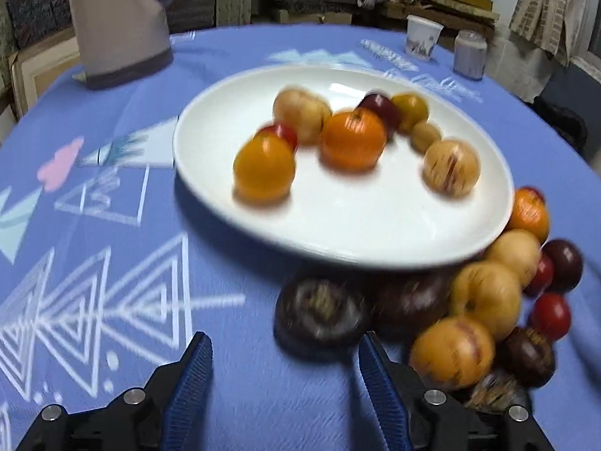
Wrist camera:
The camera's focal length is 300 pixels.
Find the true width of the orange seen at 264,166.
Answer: Approx. 3.5 cm.
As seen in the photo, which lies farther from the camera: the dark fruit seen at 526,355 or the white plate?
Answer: The white plate.
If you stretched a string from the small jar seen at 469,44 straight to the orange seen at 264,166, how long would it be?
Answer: Approx. 53.1 cm.
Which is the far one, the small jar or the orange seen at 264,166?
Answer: The small jar.
